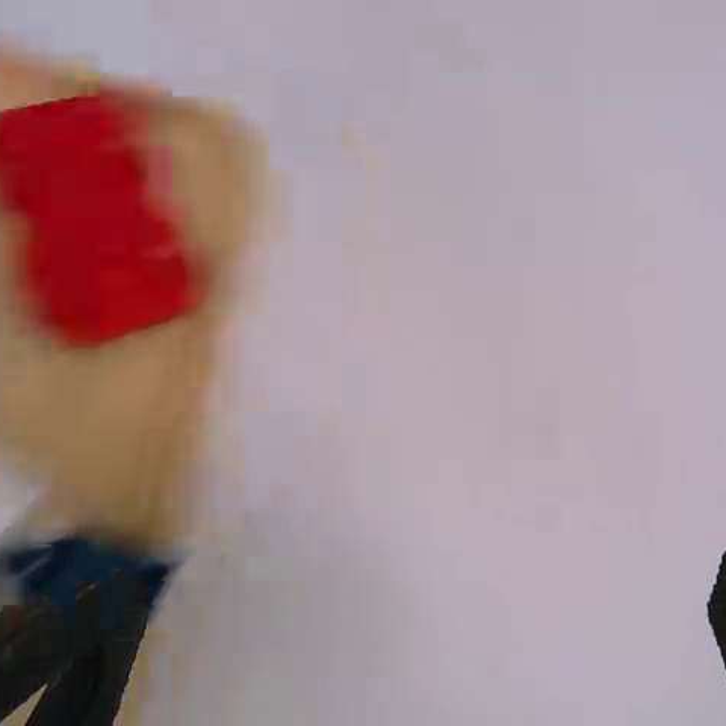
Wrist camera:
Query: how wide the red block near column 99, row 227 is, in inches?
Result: 2.0 in.
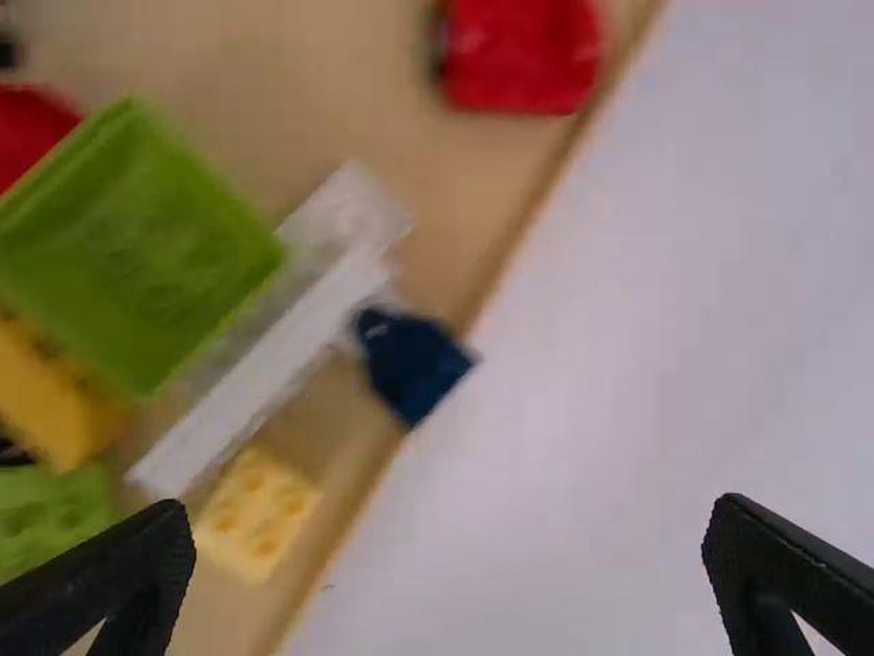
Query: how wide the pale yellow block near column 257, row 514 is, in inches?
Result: 1.3 in.
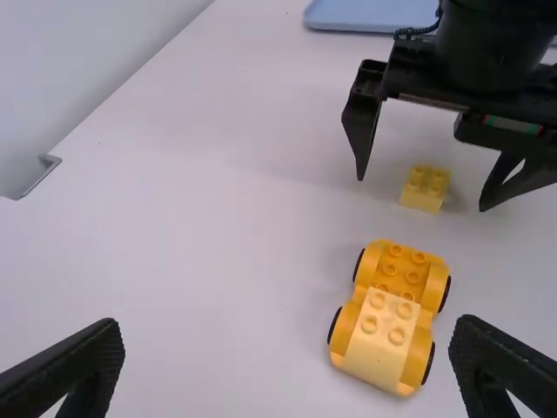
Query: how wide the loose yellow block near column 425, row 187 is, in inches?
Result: 1.3 in.
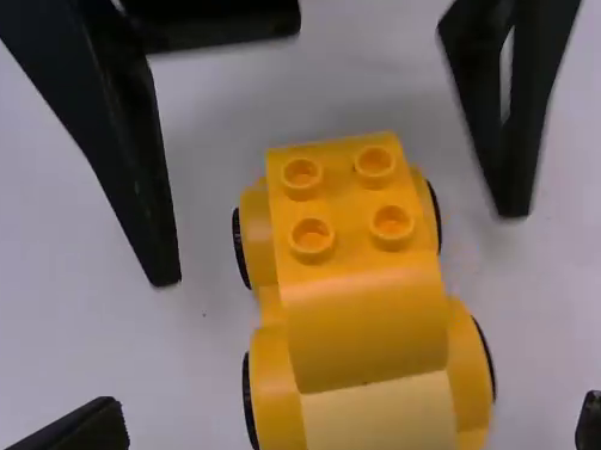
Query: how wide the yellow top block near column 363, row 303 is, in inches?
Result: 1.3 in.
